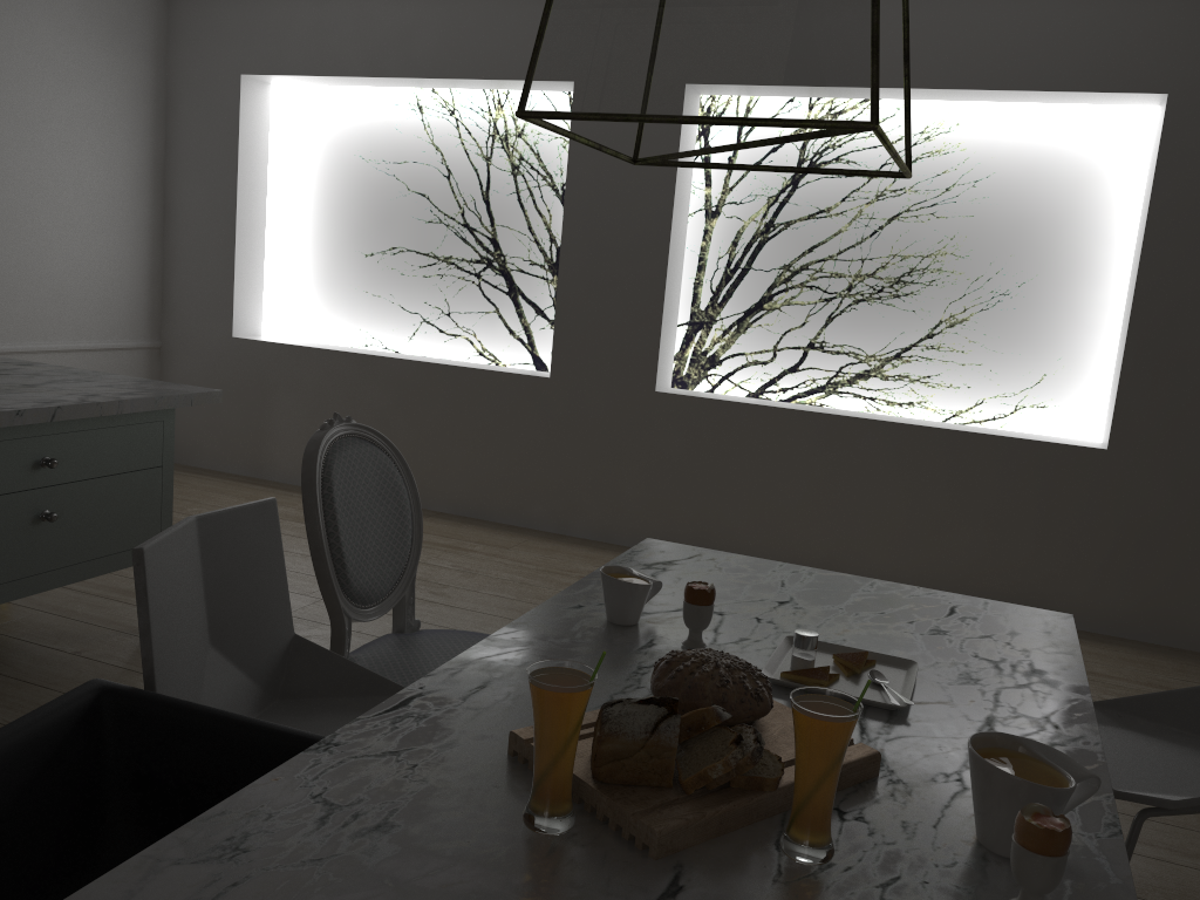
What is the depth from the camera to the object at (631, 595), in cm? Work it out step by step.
Edge pixels: (628, 567), (628, 626)
Real size across the view ≈ 10.0 cm
Size in the image = 626 − 567 = 59 px
Focal length ≈ 1040 px
Depth = focal length × real size / size in the image = 1040 × 10.0 / 59 = 176.3 cm
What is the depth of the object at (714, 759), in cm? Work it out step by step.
Edge pixels: (676, 760), (752, 730)
Real size across the view ≈ 8.9 cm
Size in the image = √((752 − 676)² + (760 − 730)²) = 82 px
Depth = focal length × real size / size in the image = 1040 × 8.9 / 82 = 112.9 cm
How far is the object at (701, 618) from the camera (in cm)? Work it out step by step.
Edge pixels: (701, 580), (694, 647)
Real size across the view ≈ 10.5 cm
Size in the image = √((701 − 694)² + (647 − 580)²) = 67 px
Depth = focal length × real size / size in the image = 1040 × 10.5 / 67 = 163.0 cm
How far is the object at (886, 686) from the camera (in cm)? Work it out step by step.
Edge pixels: (869, 669), (907, 706)
Real size across the view ≈ 7.6 cm
Size in the image = √((907 − 869)² + (706 − 669)²) = 53 px
Depth = focal length × real size / size in the image = 1040 × 7.6 / 53 = 149.1 cm
